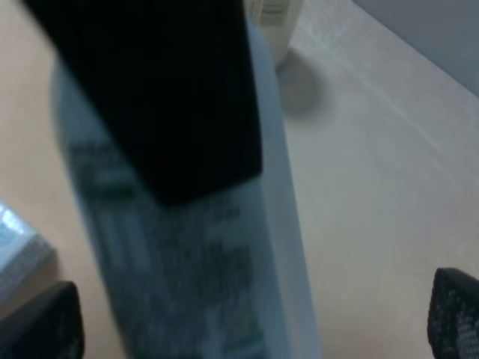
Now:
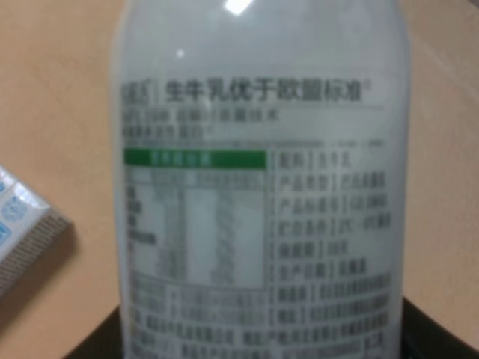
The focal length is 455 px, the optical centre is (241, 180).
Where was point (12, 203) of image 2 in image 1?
[1, 230]
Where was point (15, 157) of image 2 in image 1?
[2, 186]
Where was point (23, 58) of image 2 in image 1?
[14, 94]
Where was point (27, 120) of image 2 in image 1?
[15, 152]
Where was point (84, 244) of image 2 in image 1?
[67, 269]
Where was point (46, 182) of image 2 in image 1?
[31, 211]
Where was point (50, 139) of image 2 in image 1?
[37, 170]
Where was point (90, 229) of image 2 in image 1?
[73, 255]
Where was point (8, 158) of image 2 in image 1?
out of view
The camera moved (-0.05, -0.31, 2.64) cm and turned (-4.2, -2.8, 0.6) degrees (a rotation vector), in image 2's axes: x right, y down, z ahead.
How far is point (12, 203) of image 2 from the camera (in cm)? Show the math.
In image 1: (1, 230)
Lens distortion: small
With the camera's turn undone = (1, 230) rotated by (4.2, 2.8, -0.6) degrees = (30, 198)
Disparity in x = 30 − 12 = 18 px
Pixels from centre = 30 − 241 = -211 px
Depth = (focal length × move right − pixels from centre × move ahead) ÷ disparity = (455 × (-0.05) − (-211) × 2.64) ÷ 18 = (-22.75 − (-557.04)) ÷ 18 = 534.29 ÷ 18 = 29.7 cm
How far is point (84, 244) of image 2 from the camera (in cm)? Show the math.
In image 1: (67, 269)
Lens distortion: small
With the camera's turn undone = (67, 269) rotated by (4.2, 2.8, -0.6) degrees = (95, 235)
Disparity in x = 95 − 84 = 11 px
Pixels from centre = 95 − 241 = -146 px
Depth = (focal length × move right − pixels from centre × move ahead) ÷ disparity = (455 × (-0.05) − (-146) × 2.64) ÷ 11 = (-22.75 − (-385.44)) ÷ 11 = 362.69 ÷ 11 = 33.0 cm
